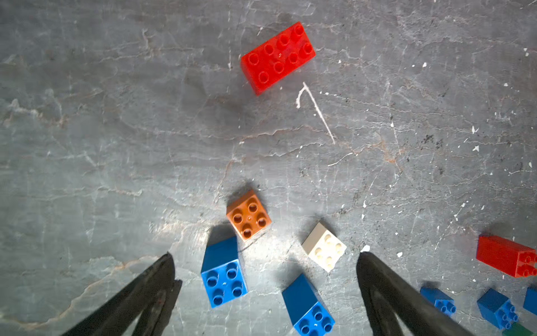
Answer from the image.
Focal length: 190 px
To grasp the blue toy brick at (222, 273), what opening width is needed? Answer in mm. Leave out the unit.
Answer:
32
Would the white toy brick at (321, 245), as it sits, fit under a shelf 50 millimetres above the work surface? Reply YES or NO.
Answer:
YES
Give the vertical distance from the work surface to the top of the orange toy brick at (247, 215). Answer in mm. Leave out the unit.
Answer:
24
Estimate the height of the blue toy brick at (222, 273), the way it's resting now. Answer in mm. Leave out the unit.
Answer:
41
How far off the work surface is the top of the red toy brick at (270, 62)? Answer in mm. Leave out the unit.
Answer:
23
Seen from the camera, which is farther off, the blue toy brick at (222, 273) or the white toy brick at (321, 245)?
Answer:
white toy brick
